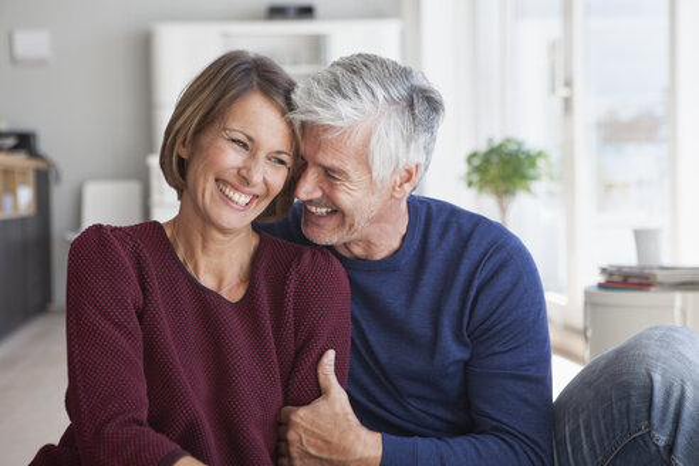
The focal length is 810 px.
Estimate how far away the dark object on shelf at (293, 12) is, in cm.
675.8
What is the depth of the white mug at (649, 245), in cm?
293.0
